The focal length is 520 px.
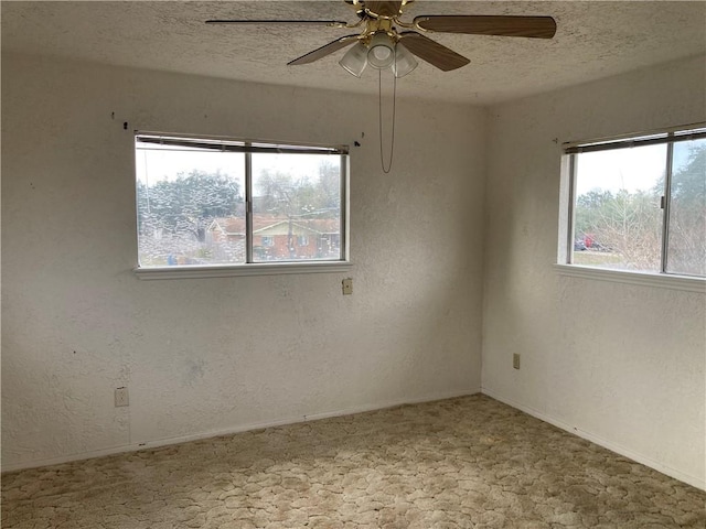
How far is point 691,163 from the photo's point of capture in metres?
2.85

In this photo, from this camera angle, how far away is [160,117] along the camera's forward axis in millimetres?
3180

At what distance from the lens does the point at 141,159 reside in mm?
3199

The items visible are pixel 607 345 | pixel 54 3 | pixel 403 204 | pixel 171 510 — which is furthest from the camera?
pixel 403 204

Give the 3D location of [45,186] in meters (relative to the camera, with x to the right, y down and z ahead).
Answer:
(-1.75, -0.44, 2.94)

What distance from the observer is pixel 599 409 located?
336 cm

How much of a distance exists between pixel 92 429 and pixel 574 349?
313 cm

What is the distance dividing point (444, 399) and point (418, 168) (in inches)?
73.5

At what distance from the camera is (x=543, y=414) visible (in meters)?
3.77

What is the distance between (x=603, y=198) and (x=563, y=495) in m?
1.85

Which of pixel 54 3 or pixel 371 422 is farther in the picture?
pixel 371 422

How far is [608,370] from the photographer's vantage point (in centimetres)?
330

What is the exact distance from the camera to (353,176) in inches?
148

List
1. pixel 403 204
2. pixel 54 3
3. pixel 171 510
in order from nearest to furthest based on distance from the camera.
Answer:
pixel 54 3 → pixel 171 510 → pixel 403 204

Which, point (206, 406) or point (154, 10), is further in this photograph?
point (206, 406)

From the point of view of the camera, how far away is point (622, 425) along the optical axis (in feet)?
10.6

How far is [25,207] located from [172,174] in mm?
827

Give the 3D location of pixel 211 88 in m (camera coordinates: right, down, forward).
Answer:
(-0.90, -1.12, 3.30)

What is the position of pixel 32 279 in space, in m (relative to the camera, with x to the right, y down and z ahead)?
(-1.82, 0.08, 2.94)

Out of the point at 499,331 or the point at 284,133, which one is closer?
the point at 284,133

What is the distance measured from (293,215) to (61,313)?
1569 mm

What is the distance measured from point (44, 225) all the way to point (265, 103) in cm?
154

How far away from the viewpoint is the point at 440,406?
13.3ft
